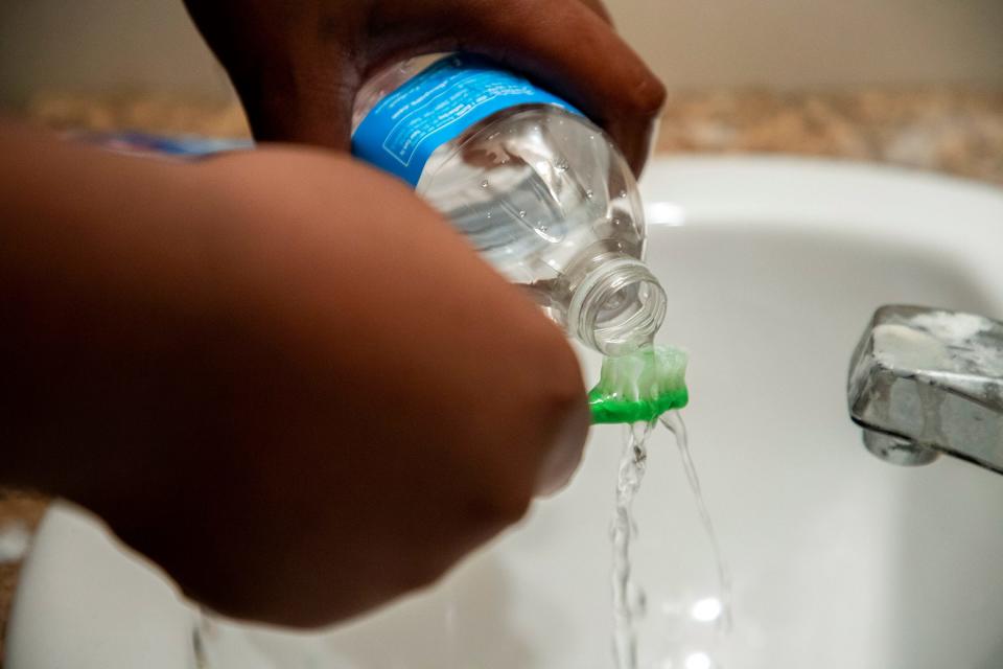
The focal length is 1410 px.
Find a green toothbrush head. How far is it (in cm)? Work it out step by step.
Position in the image: (640, 386)
Opposite edges: (590, 407), (687, 361)
Span in pixels = √((687 - 590)² + (407 - 361)²) = 107 px
True span ≈ 2.8 cm
Depth = focal length × true span / span in pixels = 1410 × 2.8 / 107 = 36.9 cm
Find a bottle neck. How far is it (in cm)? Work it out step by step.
Position in the image: (616, 305)
Opposite edges: (587, 344), (647, 266)
Span in pixels = √((647 - 587)² + (344 - 266)²) = 98 px
True span ≈ 2.6 cm
Depth = focal length × true span / span in pixels = 1410 × 2.6 / 98 = 37.4 cm
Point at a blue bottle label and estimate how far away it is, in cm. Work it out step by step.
Position in the image: (440, 112)
Opposite edges: (352, 152), (519, 76)
Span in pixels = √((519 - 352)² + (152 - 76)²) = 183 px
True span ≈ 4.9 cm
Depth = focal length × true span / span in pixels = 1410 × 4.9 / 183 = 37.8 cm
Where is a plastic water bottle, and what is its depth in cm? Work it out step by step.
Position in the image: (521, 188)
Opposite edges: (387, 69), (659, 320)
Span in pixels = √((659 - 387)² + (320 - 69)²) = 370 px
True span ≈ 10.3 cm
Depth = focal length × true span / span in pixels = 1410 × 10.3 / 370 = 39.3 cm
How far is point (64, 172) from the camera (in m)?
0.273
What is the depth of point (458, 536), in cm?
30.1
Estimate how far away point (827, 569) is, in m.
0.482
